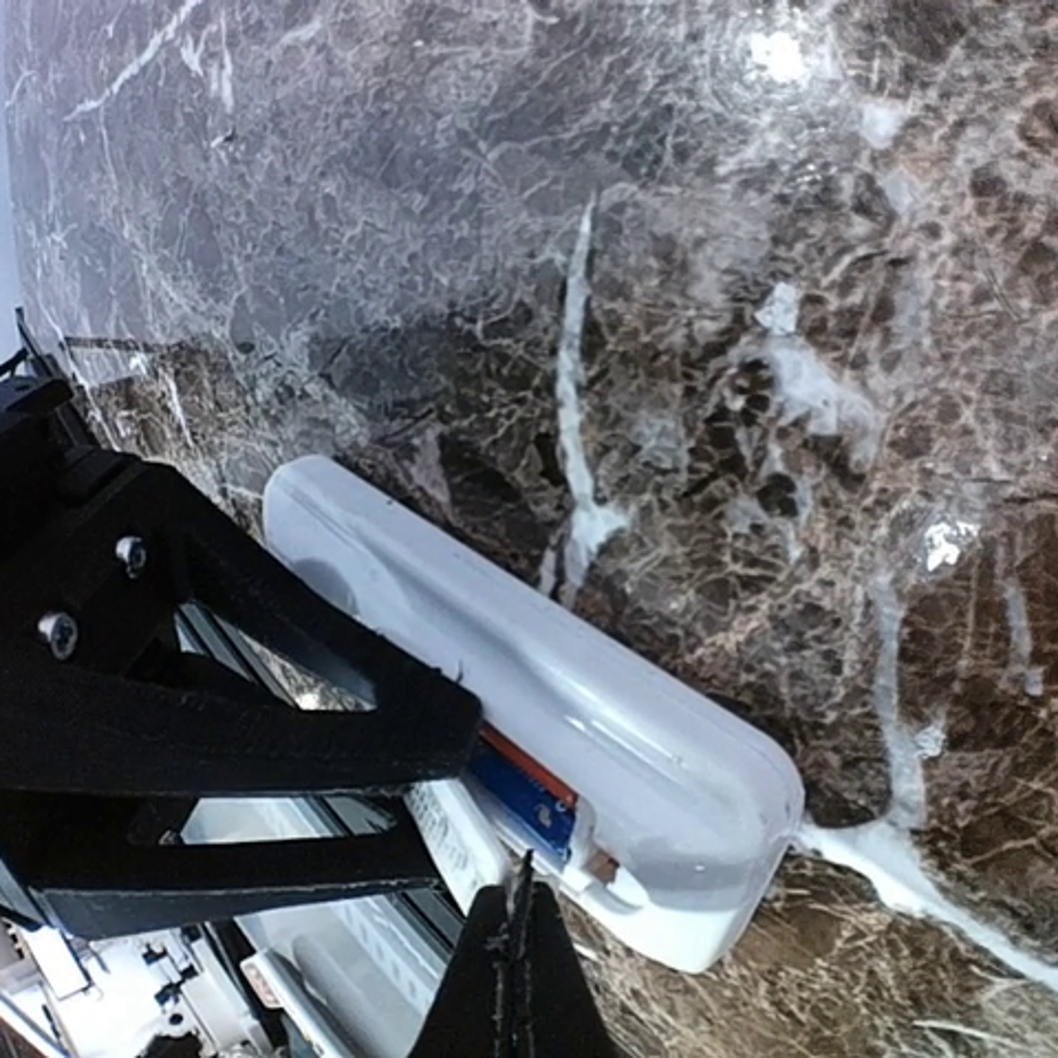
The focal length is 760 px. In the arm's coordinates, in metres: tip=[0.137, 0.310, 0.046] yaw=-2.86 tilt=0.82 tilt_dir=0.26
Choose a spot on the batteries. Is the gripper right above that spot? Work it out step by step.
Batteries: pixel (536, 799)
Where the gripper would land: (588, 858)
Error right in the picture ≈ -0.011 m
Error up in the picture ≈ 0.006 m
Picture right, in the arm's axes = (cos(yaw), sin(yaw)) = (cos(-2.86), sin(-2.86)) = (-0.961, -0.278)
Picture up, in the arm's axes = (-sin(yaw), cos(yaw)) = (0.278, -0.961)
Move = error right × picture right + error up × picture up = -0.011 × (-0.961, -0.278) + 0.006 × (0.278, -0.961) = (0.012, -0.003) m
Target = tip + move = (0.137, 0.310) + (0.012, -0.003) = (0.149, 0.307) m
Distance to move = √(0.012² + (-0.003)²) = 0.012 m
Lined up (within 0.02 m)? 0.012 < 0.02, so yes
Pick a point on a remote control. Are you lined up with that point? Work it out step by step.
Remote control: pixel (598, 706)
Where the gripper would land: (588, 858)
Error right in the picture ≈ -0.006 m
Error up in the picture ≈ 0.022 m
Picture right, in the arm's axes = (cos(yaw), sin(yaw)) = (cos(-2.86), sin(-2.86)) = (-0.961, -0.278)
Picture up, in the arm's axes = (-sin(yaw), cos(yaw)) = (0.278, -0.961)
Move = error right × picture right + error up × picture up = -0.006 × (-0.961, -0.278) + 0.022 × (0.278, -0.961) = (0.012, -0.019) m
Target = tip + move = (0.137, 0.310) + (0.012, -0.019) = (0.149, 0.291) m
Distance to move = √(0.012² + (-0.019)²) = 0.022 m
Lined up (within 0.02 m)? 0.022 ≥ 0.02, so no
